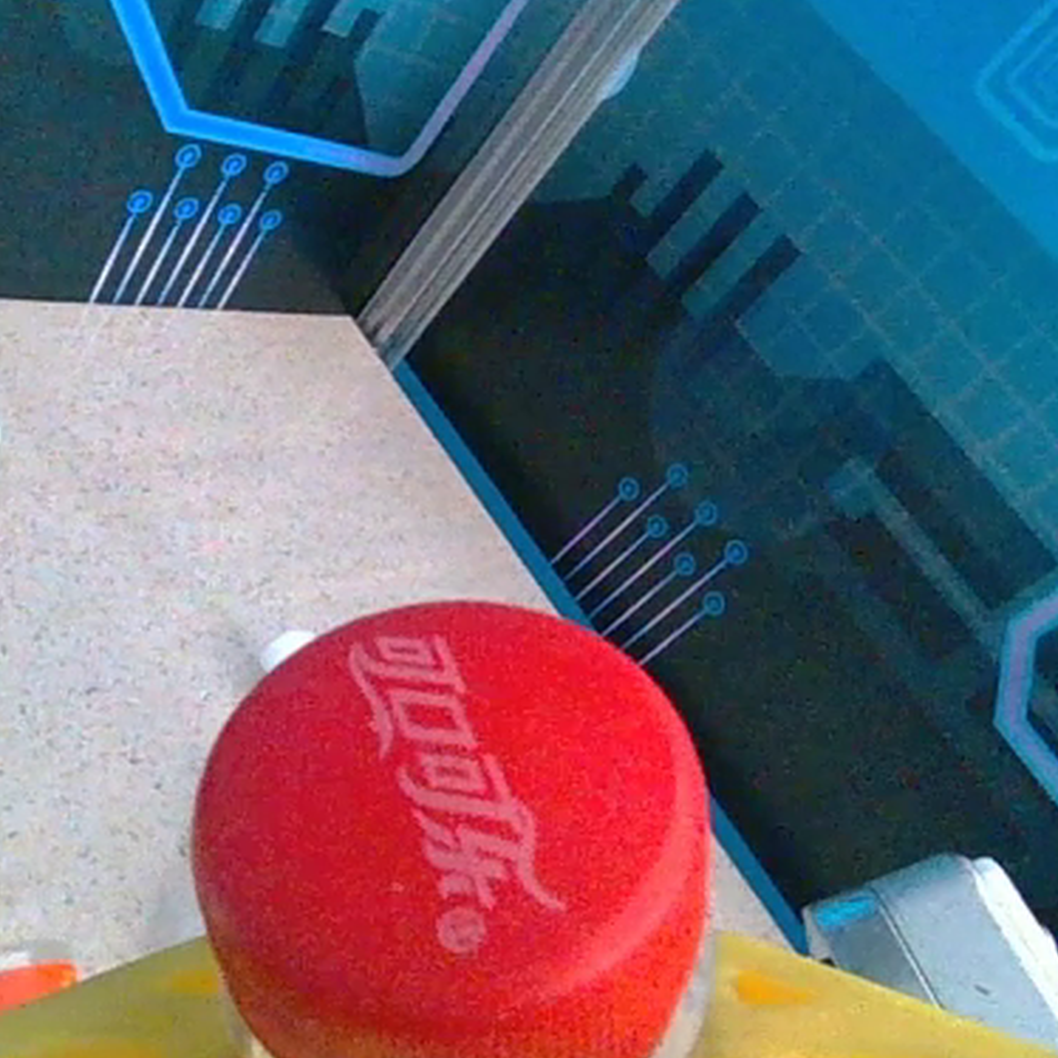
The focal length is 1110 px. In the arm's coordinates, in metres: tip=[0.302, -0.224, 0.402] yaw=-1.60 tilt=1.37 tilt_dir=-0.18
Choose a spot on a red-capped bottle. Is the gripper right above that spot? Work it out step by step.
Red-capped bottle: pixel (448, 858)
Spot straight below the gripper: below the image
Error right in the image ~ -0.024 m
Error up in the image ~ -0.013 m (measured in the arm's xy plane; from this camera angle, the point appears above the landing spot)
Image right, in the arm's axes = (cos(yaw), sin(yaw)) = (cos(-1.60), sin(-1.60)) = (-0.029, -1.000)
Image up, in the arm's axes = (-sin(yaw), cos(yaw)) = (1.000, -0.029)
Move = error right * image right + error up * image up = -0.024 * (-0.029, -1.000) + (-0.013) * (1.000, -0.029) = (-0.012, 0.024) m
Target = tip + move = (0.302, -0.224) + (-0.012, 0.024) = (0.290, -0.200) m
Length of the move = sqrt((-0.012)**2 + 0.024**2) = 0.027 m
Lined up (within 0.02 m)? 0.027 >= 0.02, so no
